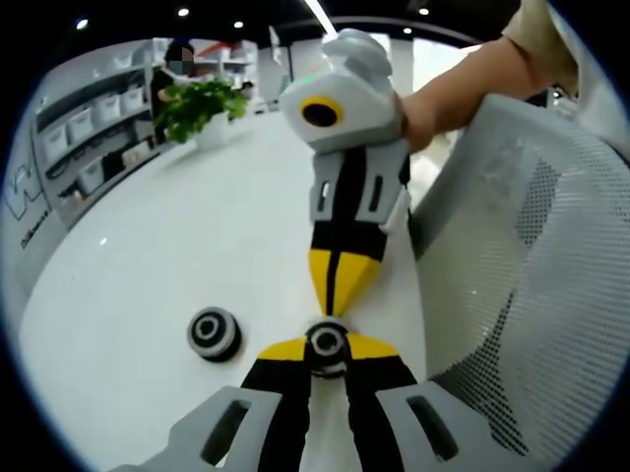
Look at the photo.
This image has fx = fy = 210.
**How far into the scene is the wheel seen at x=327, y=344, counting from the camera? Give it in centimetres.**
roughly 12.4 centimetres

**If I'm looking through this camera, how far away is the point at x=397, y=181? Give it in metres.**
roughly 0.123 metres

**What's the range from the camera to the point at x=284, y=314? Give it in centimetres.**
roughly 16.0 centimetres

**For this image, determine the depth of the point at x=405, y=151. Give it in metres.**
roughly 0.122 metres

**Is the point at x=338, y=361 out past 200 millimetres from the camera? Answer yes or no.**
no

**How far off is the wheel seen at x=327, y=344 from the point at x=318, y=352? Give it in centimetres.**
roughly 1.0 centimetres

